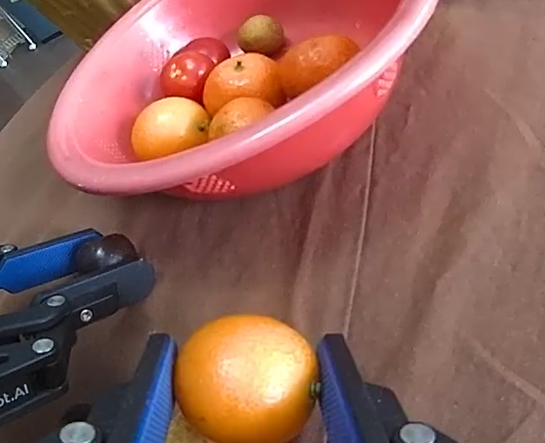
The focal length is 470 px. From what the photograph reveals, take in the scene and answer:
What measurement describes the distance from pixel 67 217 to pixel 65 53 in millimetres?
2138

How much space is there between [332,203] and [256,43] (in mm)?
117

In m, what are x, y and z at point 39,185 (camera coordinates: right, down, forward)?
(-0.163, -0.026, 0.300)

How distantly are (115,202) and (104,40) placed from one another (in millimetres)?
97

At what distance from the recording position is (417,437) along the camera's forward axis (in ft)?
0.257

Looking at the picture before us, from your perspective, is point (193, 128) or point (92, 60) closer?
point (193, 128)

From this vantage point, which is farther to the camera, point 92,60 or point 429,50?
point 92,60

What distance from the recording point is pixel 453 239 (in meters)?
0.152

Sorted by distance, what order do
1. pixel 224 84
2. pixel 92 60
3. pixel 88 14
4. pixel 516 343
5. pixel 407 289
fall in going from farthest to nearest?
1. pixel 88 14
2. pixel 92 60
3. pixel 224 84
4. pixel 407 289
5. pixel 516 343

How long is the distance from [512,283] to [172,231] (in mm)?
147

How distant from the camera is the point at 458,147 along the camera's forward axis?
173 mm

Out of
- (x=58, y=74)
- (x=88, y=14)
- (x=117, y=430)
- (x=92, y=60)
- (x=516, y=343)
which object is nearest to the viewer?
(x=117, y=430)

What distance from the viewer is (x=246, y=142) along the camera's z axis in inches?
5.16

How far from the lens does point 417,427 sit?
8.1 centimetres

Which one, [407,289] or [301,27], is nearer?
[407,289]

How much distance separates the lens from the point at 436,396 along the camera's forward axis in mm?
125

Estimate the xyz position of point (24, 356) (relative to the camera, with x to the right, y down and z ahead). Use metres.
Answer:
(-0.075, 0.041, 0.125)

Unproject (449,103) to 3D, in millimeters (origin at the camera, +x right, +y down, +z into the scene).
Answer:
(77, -51, 188)

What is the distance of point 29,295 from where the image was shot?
9.16 inches

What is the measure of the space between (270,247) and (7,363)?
0.106 m

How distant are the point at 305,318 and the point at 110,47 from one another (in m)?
0.191

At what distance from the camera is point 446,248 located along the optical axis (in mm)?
151

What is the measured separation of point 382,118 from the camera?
199 mm
